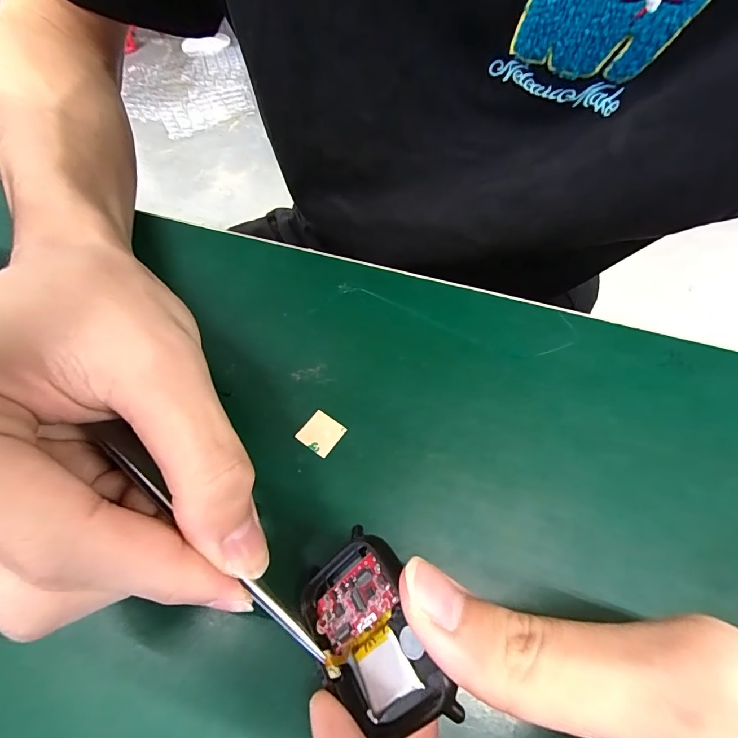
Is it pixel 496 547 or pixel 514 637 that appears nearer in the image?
pixel 514 637

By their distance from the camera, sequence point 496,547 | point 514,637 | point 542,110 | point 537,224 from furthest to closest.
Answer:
point 537,224
point 542,110
point 496,547
point 514,637

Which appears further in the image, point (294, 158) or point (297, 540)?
point (294, 158)

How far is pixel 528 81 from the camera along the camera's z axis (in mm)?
196

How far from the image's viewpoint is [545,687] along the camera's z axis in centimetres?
8.0

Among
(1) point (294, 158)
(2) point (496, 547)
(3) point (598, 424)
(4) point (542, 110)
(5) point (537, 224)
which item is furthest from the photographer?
(1) point (294, 158)

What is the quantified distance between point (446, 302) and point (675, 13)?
13.7cm

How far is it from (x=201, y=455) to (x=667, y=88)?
0.232m

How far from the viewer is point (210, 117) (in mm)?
1593

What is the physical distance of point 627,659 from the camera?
0.078 m

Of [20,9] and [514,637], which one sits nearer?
[514,637]

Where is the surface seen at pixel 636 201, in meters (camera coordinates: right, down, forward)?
(0.136, -0.085, 0.197)

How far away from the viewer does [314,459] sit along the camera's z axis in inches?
6.01

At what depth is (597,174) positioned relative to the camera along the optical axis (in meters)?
0.200

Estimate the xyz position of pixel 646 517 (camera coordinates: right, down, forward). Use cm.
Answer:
(10.0, 5.4, 14.0)

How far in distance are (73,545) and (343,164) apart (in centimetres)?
28.9

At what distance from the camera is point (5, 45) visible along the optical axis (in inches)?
9.04

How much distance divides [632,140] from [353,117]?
169 mm

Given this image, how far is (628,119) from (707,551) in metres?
0.187

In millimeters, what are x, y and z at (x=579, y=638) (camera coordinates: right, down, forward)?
(45, 58, 84)

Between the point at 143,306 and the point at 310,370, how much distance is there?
0.074 meters

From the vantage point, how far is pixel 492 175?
24.0cm

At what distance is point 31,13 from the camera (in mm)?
240
